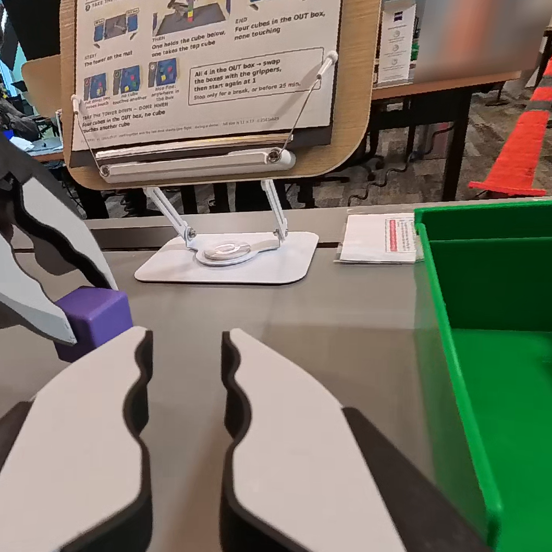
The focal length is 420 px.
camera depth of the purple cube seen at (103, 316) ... 0.250 m
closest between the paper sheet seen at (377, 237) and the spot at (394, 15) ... The paper sheet seen at (377, 237)
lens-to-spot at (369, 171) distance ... 3.905 m
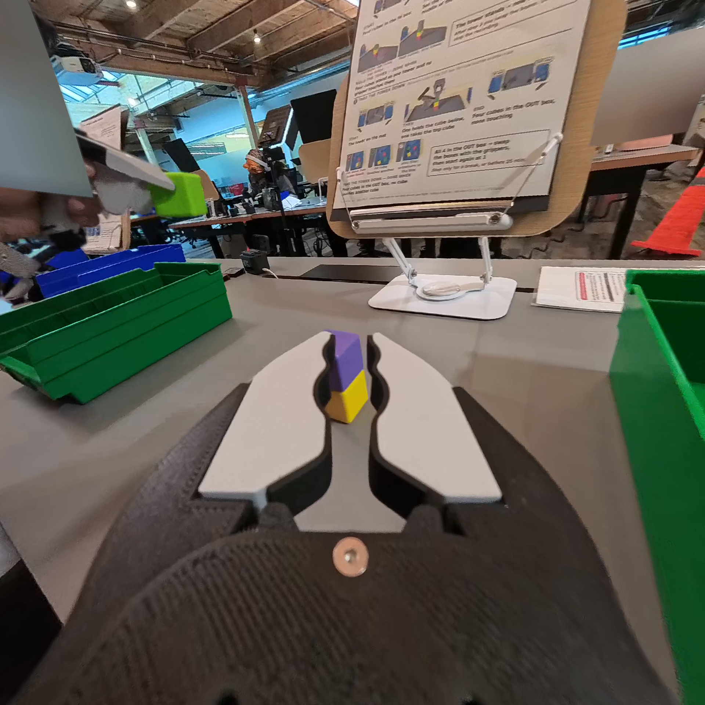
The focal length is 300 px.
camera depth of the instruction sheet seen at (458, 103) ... 0.353 m
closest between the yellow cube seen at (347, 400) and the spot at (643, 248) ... The yellow cube seen at (347, 400)
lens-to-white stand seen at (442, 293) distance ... 0.498 m
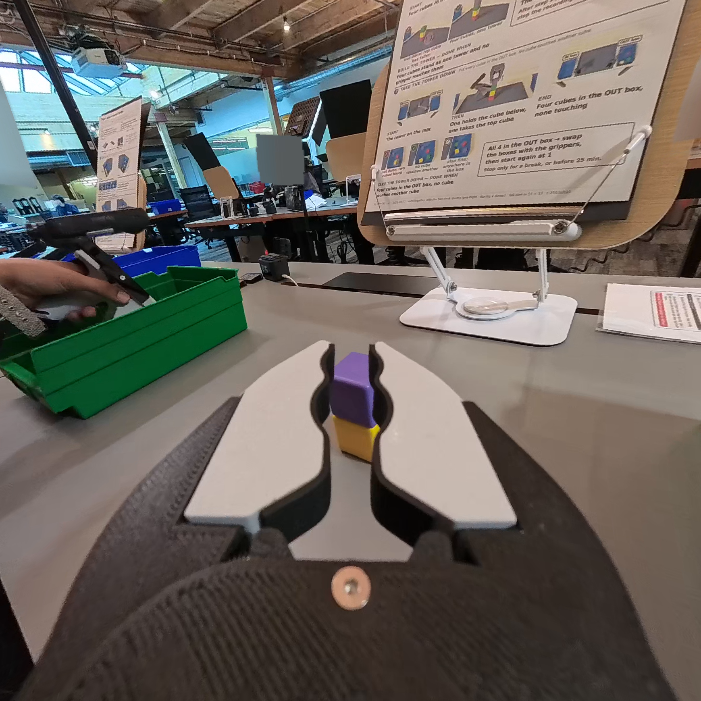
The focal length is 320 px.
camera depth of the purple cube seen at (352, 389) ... 0.240 m
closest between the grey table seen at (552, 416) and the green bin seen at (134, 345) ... The grey table
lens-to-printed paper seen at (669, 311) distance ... 0.420 m
